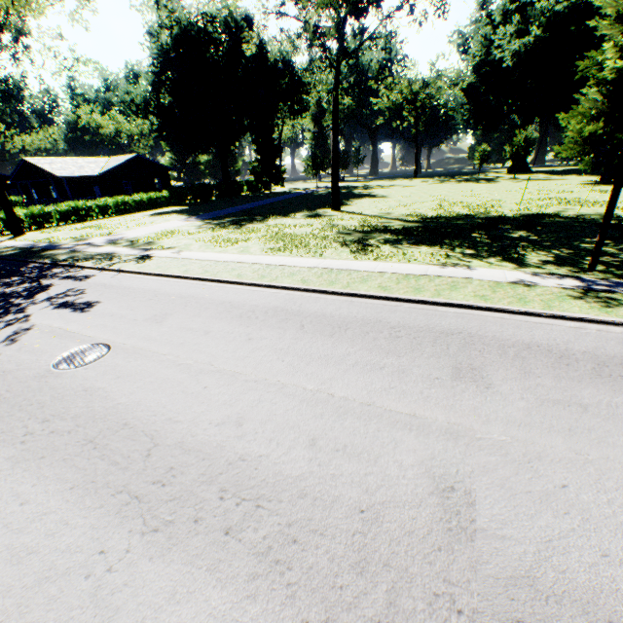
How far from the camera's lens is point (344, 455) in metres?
4.26

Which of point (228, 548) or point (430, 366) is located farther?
point (430, 366)

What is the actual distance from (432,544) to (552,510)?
4.70 feet

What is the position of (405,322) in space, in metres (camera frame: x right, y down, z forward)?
(2.30, 0.27, 7.62)

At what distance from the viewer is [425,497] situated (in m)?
3.64

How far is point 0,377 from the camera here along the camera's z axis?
661cm

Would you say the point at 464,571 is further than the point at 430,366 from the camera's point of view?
No

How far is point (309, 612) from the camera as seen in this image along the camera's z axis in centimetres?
278

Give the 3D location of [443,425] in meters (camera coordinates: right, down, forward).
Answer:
(1.95, 1.69, 4.60)

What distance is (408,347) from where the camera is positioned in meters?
6.61

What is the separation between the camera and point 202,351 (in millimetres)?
6988

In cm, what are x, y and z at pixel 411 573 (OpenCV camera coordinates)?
(96, 252, 299)

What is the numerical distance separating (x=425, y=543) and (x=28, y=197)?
66.3m

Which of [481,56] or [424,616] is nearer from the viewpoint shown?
[424,616]

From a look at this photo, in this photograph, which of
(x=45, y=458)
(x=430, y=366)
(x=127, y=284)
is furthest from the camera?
(x=127, y=284)

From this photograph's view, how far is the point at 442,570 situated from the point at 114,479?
4.07 m

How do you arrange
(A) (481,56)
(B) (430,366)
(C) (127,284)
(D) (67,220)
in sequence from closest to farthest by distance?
(B) (430,366) → (C) (127,284) → (D) (67,220) → (A) (481,56)

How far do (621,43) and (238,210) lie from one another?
37406mm

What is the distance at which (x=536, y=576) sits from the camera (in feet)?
9.52

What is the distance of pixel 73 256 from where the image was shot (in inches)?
657

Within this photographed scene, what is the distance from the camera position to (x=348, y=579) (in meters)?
2.98

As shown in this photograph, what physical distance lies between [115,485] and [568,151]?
47590mm

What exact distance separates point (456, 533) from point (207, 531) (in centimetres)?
269
